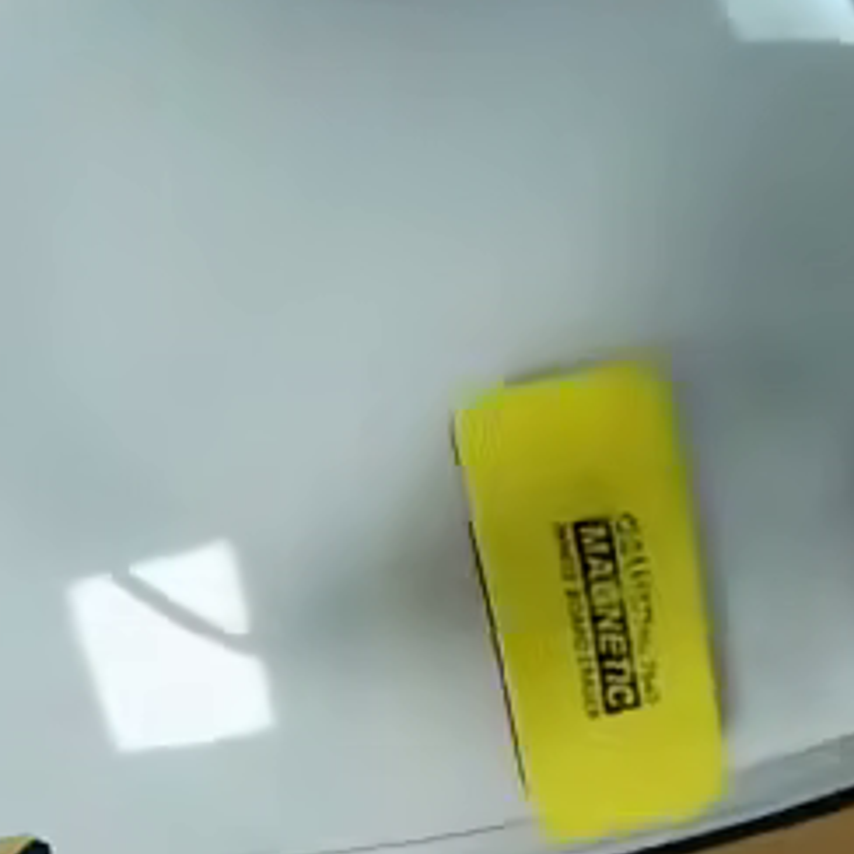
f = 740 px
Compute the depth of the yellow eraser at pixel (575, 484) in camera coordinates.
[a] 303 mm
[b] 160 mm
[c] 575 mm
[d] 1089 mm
b
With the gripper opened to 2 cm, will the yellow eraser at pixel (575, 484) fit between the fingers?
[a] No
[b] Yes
a
